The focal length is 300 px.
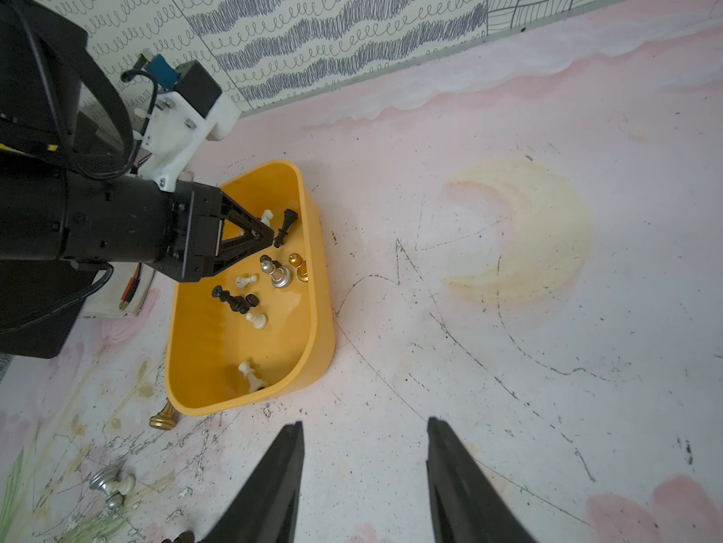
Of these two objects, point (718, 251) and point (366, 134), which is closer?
point (718, 251)

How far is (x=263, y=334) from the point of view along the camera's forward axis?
34.3 centimetres

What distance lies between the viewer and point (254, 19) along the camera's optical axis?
43.5 centimetres

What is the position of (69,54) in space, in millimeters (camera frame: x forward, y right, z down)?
(148, -146, -101)

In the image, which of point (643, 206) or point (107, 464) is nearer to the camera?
point (643, 206)

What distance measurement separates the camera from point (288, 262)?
1.209ft

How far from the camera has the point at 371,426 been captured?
26.7cm

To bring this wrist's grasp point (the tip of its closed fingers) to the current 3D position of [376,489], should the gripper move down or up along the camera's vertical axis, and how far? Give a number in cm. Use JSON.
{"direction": "down", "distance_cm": 11.5}

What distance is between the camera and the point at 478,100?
0.36m

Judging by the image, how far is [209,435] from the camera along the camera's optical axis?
0.32 m

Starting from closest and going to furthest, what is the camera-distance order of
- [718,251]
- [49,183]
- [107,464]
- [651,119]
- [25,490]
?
[49,183] < [718,251] < [651,119] < [107,464] < [25,490]

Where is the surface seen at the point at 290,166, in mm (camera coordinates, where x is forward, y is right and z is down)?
(338, -80, -110)

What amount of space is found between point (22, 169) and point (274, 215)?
0.834 ft

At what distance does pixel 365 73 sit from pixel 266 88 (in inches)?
7.12

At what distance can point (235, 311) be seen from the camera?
36.5 centimetres

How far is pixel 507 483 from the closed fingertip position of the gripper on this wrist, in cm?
18.7

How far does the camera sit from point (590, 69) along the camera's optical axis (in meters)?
0.32

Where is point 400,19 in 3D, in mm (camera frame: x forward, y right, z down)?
(416, 54, -327)

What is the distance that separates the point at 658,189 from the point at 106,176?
1.365 feet

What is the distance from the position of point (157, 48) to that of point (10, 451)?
594 millimetres

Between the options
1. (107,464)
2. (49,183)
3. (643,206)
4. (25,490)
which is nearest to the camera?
(49,183)

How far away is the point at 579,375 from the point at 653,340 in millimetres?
55

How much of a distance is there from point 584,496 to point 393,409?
13.7 cm

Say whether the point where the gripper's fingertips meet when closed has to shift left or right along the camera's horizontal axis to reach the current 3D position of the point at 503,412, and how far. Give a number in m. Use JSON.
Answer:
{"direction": "right", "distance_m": 0.110}

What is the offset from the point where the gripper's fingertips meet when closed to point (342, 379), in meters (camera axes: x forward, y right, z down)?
(0.196, -0.018, 0.047)

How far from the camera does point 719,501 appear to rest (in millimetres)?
184

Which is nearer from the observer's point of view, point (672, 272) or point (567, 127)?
point (672, 272)
